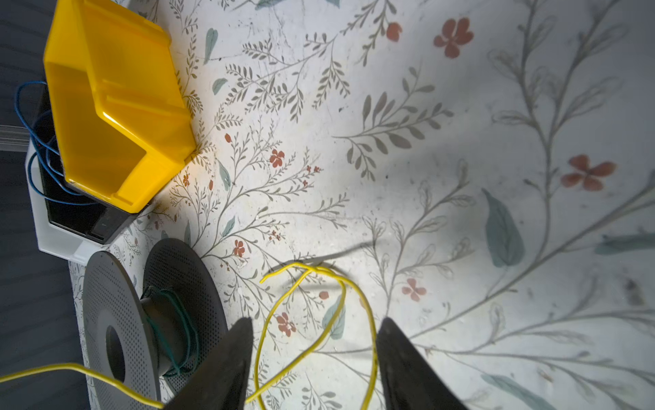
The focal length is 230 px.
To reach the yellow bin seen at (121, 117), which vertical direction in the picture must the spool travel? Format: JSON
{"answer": "up"}
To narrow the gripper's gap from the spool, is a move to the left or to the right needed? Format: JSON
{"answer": "left"}
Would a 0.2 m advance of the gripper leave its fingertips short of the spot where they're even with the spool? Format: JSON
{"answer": false}
